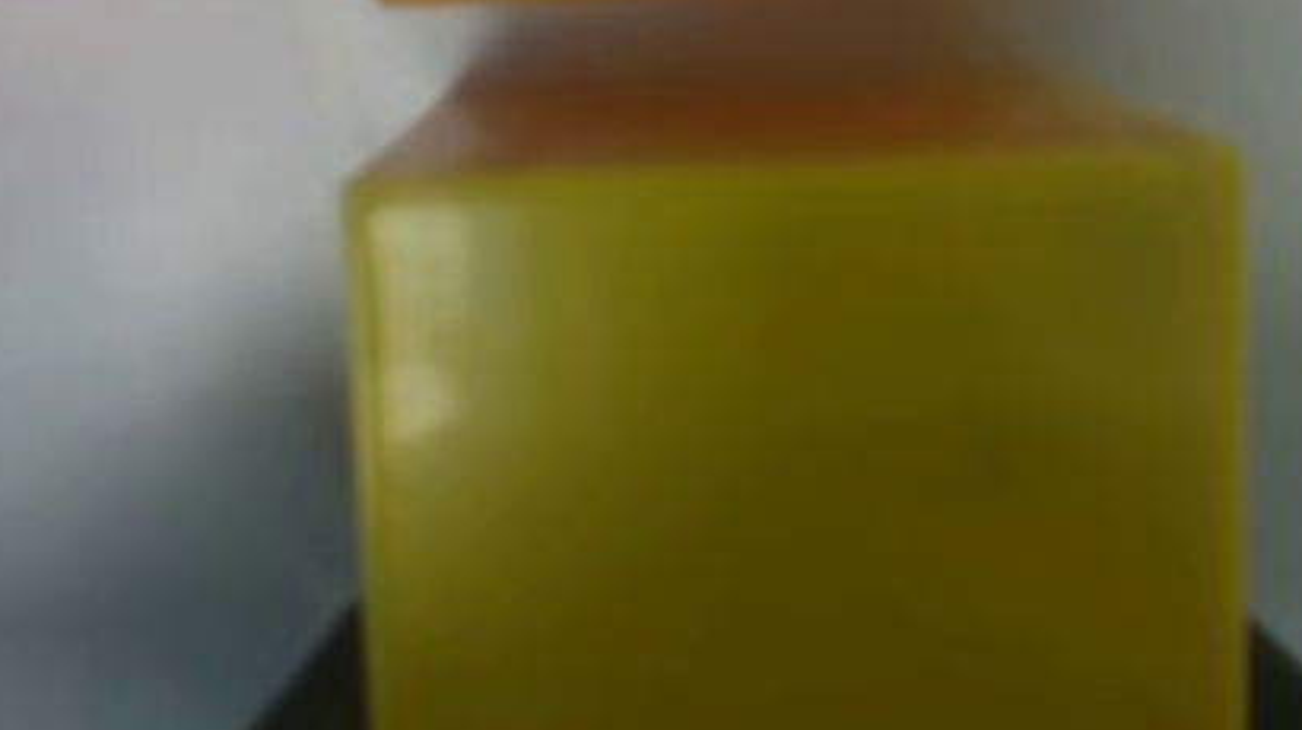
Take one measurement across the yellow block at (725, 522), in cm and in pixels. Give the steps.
Real size ≈ 4.0 cm
Edge pixels: (363, 522), (1240, 522)
Size in pixels = 1240 - 363 = 877 px
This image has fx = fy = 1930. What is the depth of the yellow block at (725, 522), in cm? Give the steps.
Distance = focal length · real size / size in pixels = 1930 · 4.0 / 877 = 8.8 cm
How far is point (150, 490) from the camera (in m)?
0.13
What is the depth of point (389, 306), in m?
0.09
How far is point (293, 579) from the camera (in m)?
0.13
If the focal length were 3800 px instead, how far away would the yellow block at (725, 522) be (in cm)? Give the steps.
Distance = focal length · real size / size in pixels = 3800 · 4.0 / 877 = 17.3 cm
